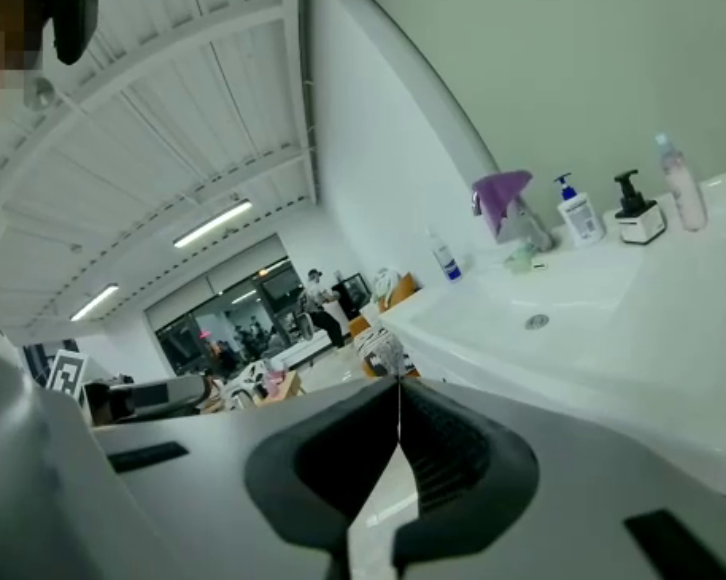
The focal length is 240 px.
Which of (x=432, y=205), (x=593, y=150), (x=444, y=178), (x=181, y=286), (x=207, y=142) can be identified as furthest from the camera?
(x=181, y=286)

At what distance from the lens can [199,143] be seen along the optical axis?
6.430 ft

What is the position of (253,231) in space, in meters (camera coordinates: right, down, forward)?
(-2.123, -1.080, 4.415)

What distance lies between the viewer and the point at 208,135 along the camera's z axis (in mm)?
1936

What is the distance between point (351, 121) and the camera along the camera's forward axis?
4.707 feet

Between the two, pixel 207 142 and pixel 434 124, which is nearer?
pixel 434 124

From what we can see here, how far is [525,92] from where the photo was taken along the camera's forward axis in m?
0.51

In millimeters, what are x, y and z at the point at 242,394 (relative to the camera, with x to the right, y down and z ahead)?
(-940, 813, 1758)

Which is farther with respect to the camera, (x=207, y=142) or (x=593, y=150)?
(x=207, y=142)

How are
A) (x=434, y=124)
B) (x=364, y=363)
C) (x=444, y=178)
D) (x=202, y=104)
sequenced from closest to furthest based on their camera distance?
(x=434, y=124) → (x=444, y=178) → (x=364, y=363) → (x=202, y=104)

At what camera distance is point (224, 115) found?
1.80 m

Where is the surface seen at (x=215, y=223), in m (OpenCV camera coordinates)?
(-1.966, -0.824, 2.911)

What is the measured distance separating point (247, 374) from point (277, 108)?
4.10 m

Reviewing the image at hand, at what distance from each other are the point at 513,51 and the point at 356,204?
202.7 cm

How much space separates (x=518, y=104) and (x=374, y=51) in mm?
714

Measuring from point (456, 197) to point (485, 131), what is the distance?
0.30 m

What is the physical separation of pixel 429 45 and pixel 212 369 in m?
5.73

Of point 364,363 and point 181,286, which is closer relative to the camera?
point 364,363

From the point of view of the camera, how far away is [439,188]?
0.97m

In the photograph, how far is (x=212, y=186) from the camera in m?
2.67

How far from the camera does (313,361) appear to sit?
4.62 m

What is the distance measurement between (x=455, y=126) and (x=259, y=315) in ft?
15.29

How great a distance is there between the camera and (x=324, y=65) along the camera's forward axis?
131.3 centimetres
